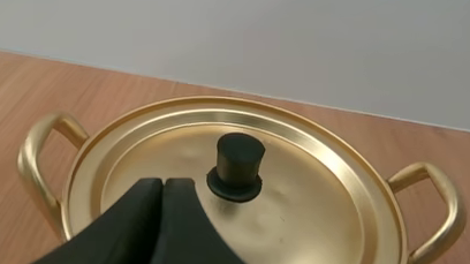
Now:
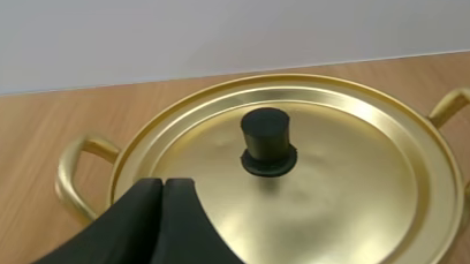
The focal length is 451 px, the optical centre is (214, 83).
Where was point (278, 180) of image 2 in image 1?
[237, 206]
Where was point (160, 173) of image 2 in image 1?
[127, 169]
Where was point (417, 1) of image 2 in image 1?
[397, 67]
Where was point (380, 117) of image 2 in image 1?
[345, 170]
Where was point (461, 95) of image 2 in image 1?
[423, 168]
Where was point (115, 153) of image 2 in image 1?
[83, 139]
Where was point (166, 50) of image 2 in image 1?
[149, 46]
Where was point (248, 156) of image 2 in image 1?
[215, 175]
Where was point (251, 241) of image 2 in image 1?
hidden
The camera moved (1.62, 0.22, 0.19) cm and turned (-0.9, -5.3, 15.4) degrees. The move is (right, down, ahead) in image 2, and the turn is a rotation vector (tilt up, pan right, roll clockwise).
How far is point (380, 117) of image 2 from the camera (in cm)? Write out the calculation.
In image 1: (345, 170)
Lens distortion: small
Corrected for the turn = (345, 170) rotated by (0.9, 5.3, -15.4) degrees = (409, 121)
Disparity in x = 409 - 380 = 29 px
Pixels from centre = 409 - 214 = 195 px
Depth = (focal length × move right - pixels from centre × move ahead) / disparity = (451 × 1.62 - 195 × 0.19) / 29 = (730.62 - 37.05) / 29 = 693.57 / 29 = 23.9 cm
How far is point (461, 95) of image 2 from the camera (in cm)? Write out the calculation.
In image 1: (423, 168)
Lens distortion: small
Corrected for the turn = (423, 168) rotated by (0.9, 5.3, -15.4) degrees = (490, 98)
Disparity in x = 490 - 461 = 29 px
Pixels from centre = 490 - 214 = 276 px
Depth = (focal length × move right - pixels from centre × move ahead) / disparity = (451 × 1.62 - 276 × 0.19) / 29 = (730.62 - 52.44) / 29 = 678.18 / 29 = 23.4 cm
